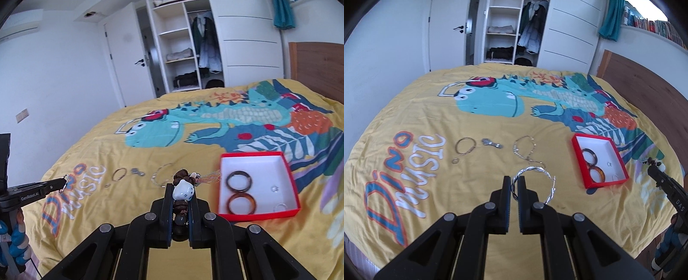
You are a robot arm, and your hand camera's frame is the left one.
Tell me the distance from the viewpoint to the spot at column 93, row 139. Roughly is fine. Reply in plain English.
Measured from the camera, the spot at column 93, row 139 is 88 centimeters away.
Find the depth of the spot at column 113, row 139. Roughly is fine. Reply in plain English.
The spot at column 113, row 139 is at a depth of 78 centimeters.
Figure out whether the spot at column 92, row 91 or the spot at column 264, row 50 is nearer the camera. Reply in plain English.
Between the spot at column 264, row 50 and the spot at column 92, row 91, the one that comes first in depth is the spot at column 264, row 50.
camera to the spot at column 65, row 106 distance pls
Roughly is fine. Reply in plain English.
The camera is separated from the spot at column 65, row 106 by 146 centimeters.
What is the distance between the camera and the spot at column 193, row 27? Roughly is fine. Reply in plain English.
Seen from the camera, the spot at column 193, row 27 lies at a depth of 129 centimeters.
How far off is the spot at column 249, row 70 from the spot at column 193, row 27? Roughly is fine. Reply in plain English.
The direct distance between the spot at column 193, row 27 and the spot at column 249, row 70 works out to 79 centimeters.
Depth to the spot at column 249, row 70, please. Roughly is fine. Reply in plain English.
The depth at the spot at column 249, row 70 is 128 centimeters.
